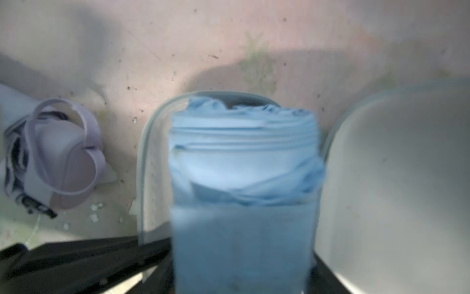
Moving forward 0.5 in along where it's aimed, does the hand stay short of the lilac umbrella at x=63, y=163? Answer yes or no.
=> Yes.
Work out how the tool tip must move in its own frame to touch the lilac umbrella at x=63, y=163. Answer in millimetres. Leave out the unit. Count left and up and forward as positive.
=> (106, 38, 23)
